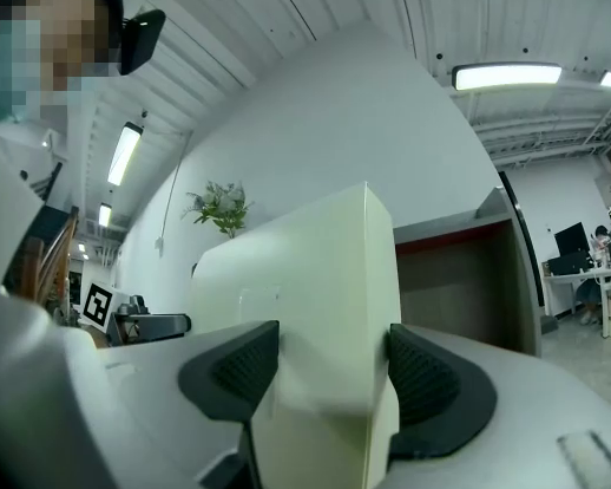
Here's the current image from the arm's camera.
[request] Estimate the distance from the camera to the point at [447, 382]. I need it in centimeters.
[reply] ~3.9 centimetres.
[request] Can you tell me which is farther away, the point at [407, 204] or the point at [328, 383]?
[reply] The point at [407, 204].
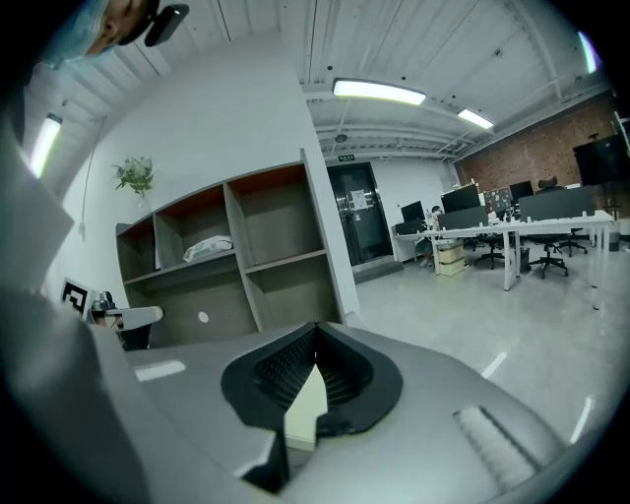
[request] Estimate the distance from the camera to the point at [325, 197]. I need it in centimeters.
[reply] ~55.3 centimetres.
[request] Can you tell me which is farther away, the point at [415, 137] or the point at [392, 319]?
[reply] The point at [415, 137].
